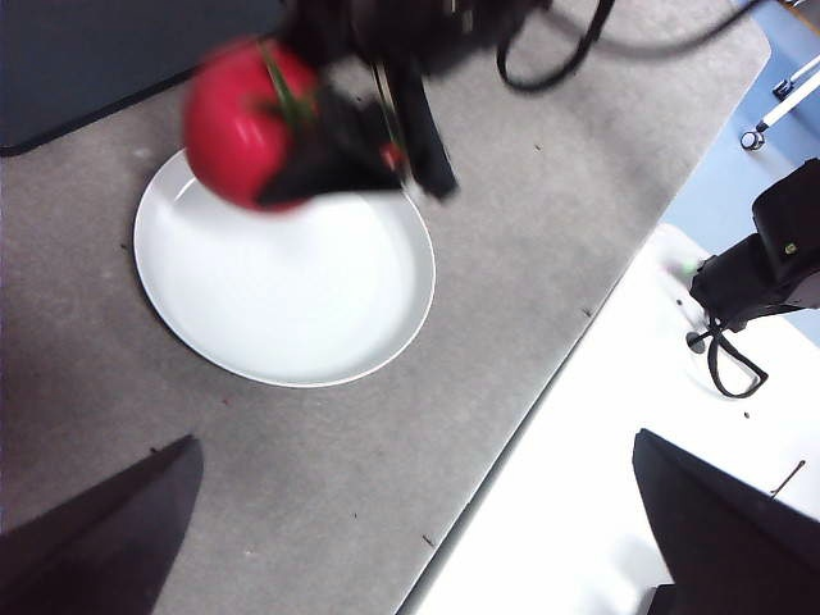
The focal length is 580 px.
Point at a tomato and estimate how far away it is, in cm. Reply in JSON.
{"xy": [237, 122], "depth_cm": 25.9}
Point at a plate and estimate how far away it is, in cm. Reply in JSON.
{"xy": [285, 287], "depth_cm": 36.8}
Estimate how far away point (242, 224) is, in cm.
37.4
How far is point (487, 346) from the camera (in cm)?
41.5
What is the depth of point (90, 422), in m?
0.300
